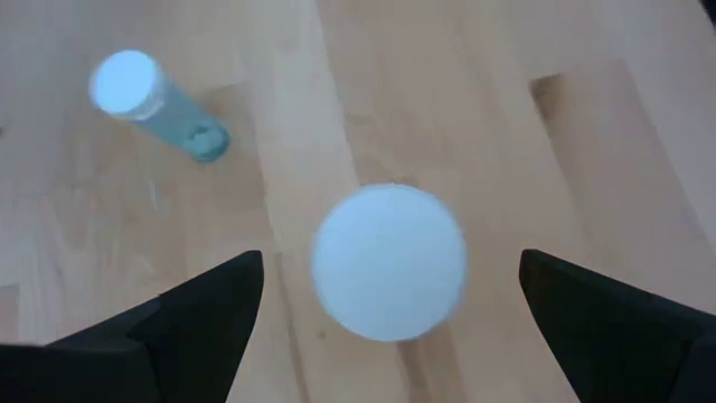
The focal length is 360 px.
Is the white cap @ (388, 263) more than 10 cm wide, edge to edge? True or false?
False
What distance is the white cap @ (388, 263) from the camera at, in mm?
103
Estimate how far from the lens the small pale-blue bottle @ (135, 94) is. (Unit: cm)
13.3
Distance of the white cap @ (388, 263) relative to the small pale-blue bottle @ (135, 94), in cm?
11.2
